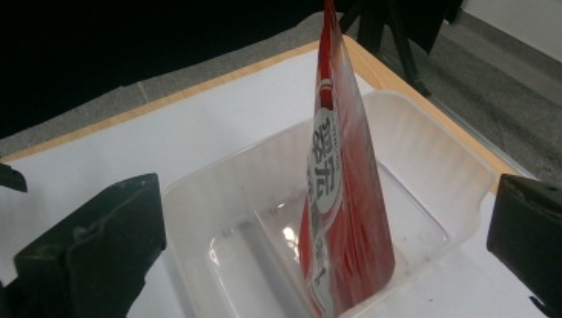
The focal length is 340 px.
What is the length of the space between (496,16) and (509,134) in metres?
0.62

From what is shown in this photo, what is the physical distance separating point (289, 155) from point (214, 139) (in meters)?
0.14

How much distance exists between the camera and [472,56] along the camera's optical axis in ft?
4.94

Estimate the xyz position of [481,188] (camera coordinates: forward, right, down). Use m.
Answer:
(0.261, 0.162, 0.024)

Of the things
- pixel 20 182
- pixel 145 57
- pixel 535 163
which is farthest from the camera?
pixel 145 57

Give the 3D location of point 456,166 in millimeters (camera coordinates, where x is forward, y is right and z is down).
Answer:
(276, 149, 6)

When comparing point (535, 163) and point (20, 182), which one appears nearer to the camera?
point (20, 182)

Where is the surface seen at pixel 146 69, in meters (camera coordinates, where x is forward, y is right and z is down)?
(1.331, -0.523, -0.348)

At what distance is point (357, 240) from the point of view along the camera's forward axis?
0.438 ft

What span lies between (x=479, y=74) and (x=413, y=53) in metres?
0.30

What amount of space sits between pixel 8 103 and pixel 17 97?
0.122 feet

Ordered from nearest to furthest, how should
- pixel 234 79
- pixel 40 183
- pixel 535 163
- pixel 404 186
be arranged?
pixel 404 186 < pixel 40 183 < pixel 234 79 < pixel 535 163

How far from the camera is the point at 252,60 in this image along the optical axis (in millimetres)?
1472

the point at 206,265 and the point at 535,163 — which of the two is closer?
the point at 206,265

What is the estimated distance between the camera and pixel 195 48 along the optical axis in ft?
4.53

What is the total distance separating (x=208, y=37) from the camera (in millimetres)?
1368

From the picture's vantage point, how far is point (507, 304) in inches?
10.67

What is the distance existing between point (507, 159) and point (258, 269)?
46.30 inches

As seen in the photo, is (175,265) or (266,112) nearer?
(175,265)

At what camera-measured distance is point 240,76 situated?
49.7 cm

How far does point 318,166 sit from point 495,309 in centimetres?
22.0

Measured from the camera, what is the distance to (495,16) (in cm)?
147.3

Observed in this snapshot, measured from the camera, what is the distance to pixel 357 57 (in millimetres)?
516
